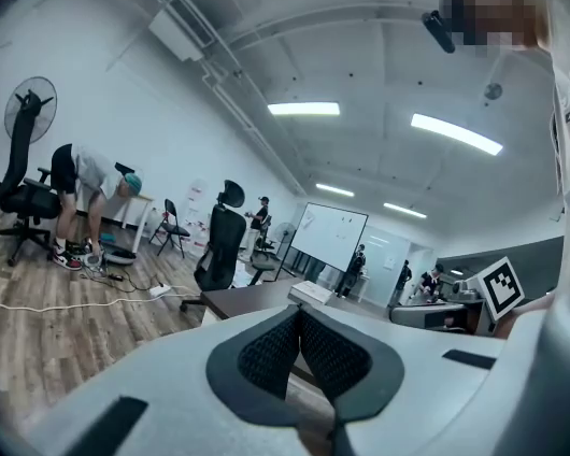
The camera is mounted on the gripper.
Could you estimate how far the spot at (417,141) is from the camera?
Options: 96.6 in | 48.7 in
96.6 in
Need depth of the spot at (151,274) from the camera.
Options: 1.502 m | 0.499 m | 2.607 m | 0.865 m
1.502 m
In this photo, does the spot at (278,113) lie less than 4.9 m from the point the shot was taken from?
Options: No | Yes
Yes
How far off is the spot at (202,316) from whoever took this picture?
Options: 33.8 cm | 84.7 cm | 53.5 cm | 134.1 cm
134.1 cm
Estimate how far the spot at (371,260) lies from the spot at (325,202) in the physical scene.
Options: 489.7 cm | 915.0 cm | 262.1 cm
262.1 cm
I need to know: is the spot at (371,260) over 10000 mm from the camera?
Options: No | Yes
No
